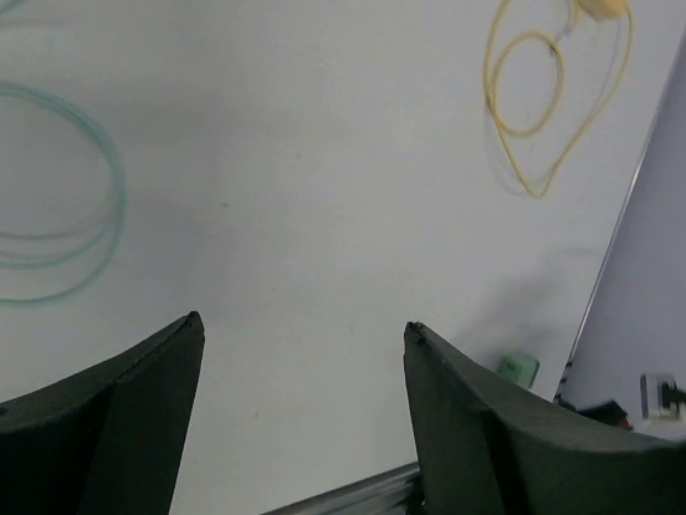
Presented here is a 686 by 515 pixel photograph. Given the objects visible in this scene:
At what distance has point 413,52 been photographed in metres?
0.380

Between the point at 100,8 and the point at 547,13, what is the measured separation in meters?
0.396

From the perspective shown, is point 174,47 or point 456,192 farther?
point 456,192

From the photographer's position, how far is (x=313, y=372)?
1.370ft

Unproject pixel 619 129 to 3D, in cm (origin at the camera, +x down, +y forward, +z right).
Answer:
(-15.9, 62.2, 34.5)

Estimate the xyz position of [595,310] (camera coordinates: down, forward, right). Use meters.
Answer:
(0.086, 0.800, 0.410)

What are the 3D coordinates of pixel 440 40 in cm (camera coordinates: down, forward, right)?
(-17.2, 39.3, 7.7)

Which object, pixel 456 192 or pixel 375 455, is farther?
pixel 375 455

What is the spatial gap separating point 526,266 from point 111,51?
1.604 feet

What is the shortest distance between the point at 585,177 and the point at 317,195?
40.1cm

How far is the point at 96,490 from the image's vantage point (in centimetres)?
7.8

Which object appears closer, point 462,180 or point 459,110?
point 459,110

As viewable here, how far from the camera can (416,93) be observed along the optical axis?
1.294 feet

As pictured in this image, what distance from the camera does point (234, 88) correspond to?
0.300m

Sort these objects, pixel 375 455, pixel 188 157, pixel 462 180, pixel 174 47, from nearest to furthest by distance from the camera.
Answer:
pixel 174 47 → pixel 188 157 → pixel 462 180 → pixel 375 455

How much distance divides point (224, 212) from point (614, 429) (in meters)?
0.279

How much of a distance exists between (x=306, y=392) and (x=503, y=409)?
0.355 metres

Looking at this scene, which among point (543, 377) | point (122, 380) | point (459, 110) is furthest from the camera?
point (543, 377)

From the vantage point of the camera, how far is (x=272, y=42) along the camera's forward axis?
0.307 m

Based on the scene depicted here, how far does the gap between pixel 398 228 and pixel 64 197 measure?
262 mm

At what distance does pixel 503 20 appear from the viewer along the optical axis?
1.415ft

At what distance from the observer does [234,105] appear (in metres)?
0.303

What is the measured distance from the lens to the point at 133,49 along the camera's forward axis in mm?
259
